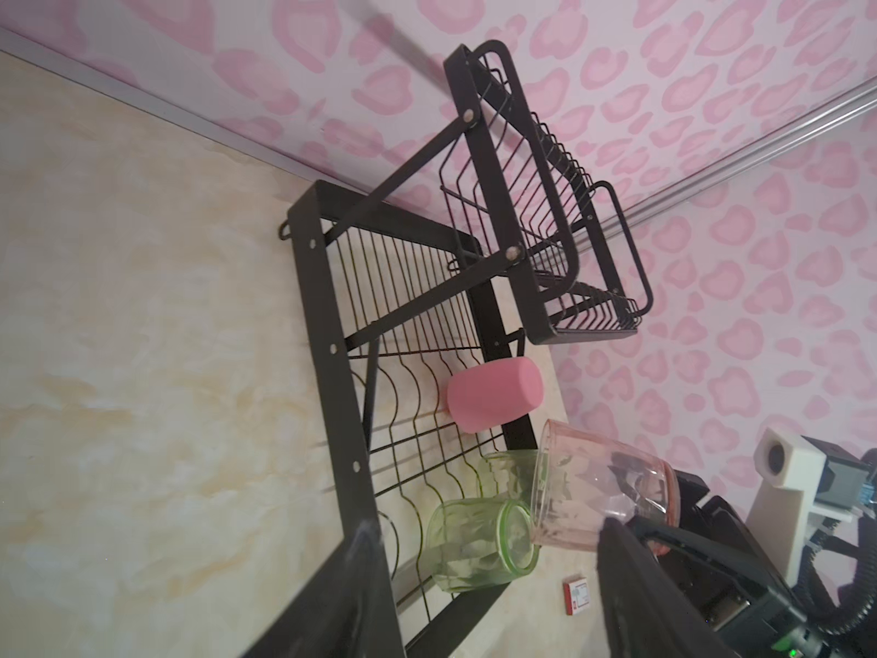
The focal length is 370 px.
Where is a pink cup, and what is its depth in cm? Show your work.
Position in the image: (494, 391)
Edge pixels: (448, 408), (542, 377)
Apparent span = sqrt((542 - 448)**2 + (408 - 377)**2) = 99 px
Real span ~ 12.2 cm
Depth = focal length * real span / apparent span = 370 * 12.2 / 99 = 45.6 cm
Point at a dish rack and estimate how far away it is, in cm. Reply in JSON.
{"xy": [396, 272], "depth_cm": 48.7}
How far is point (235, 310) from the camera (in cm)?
32.2
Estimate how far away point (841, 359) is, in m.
0.61
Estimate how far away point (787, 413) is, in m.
0.65
